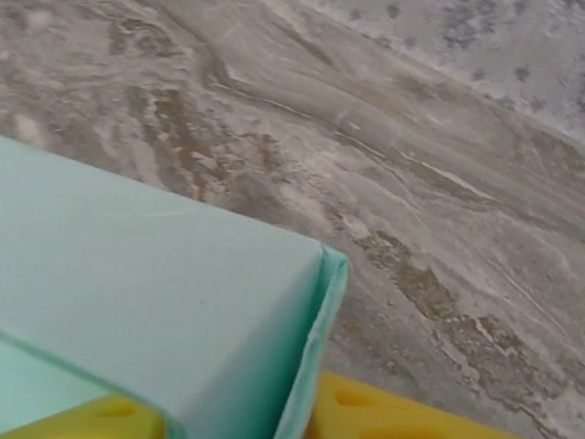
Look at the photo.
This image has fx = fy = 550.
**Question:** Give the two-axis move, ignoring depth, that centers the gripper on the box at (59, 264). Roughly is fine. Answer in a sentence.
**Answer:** Relative to where the gripper currently aims, the box at (59, 264) lies 1 in to the left and 1 in up.

